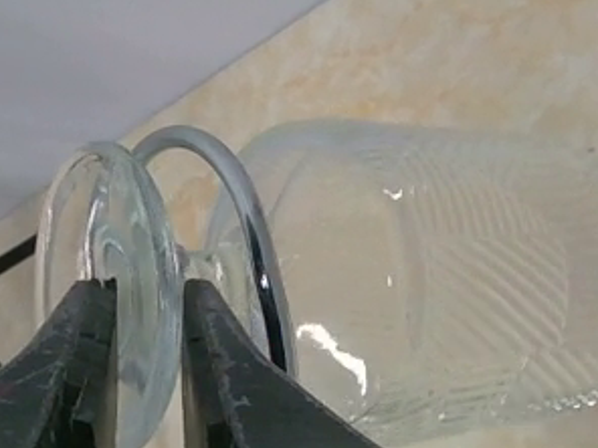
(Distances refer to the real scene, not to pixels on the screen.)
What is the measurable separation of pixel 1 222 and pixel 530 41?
0.54 meters

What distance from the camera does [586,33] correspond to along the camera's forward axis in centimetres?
45.9

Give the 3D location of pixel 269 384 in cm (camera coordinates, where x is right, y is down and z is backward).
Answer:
(-0.4, 1.8, -9.8)

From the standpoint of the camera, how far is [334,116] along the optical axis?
563 mm

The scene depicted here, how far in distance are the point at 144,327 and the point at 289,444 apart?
6.9cm

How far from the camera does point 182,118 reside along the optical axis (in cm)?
65.8

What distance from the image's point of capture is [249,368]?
10.2cm

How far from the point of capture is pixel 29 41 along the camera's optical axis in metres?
0.55

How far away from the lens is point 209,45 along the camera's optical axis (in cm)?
60.8

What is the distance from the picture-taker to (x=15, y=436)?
0.261 feet

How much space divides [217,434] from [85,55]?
0.54 meters

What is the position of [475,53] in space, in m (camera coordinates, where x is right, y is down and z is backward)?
(0.096, -0.095, -0.500)

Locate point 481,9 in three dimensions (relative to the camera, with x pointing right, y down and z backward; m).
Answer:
(0.100, -0.120, -0.500)

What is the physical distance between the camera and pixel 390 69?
535mm

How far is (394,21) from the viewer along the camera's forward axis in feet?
1.76
